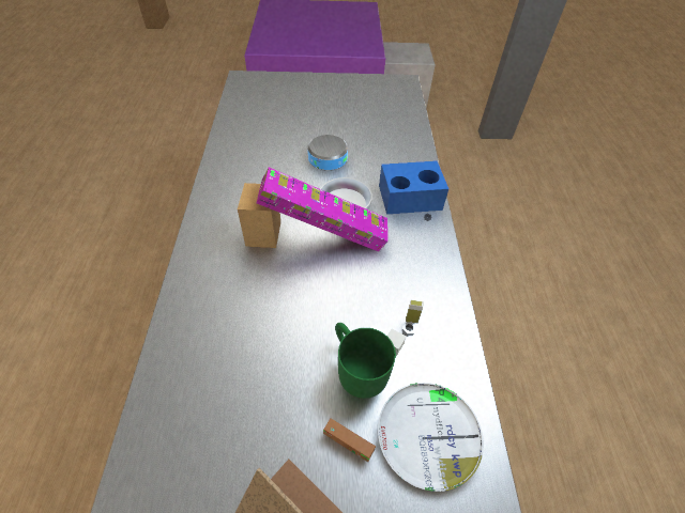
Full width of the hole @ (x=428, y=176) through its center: 0.041 m
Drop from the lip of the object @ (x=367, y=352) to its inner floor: 0.058 m
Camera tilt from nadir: 39°
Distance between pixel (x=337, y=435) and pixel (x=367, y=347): 0.135 m
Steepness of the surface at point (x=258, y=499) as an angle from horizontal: 53°
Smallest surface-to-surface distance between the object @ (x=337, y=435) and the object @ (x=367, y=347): 0.046 m
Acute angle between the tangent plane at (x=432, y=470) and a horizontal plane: 0°
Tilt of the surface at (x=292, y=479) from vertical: 90°
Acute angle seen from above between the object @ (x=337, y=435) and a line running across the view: 31°
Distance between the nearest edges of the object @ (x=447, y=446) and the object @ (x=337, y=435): 0.007 m
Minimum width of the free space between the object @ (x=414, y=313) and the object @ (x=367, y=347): 0.073 m
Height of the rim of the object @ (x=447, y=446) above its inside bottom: 0.007 m
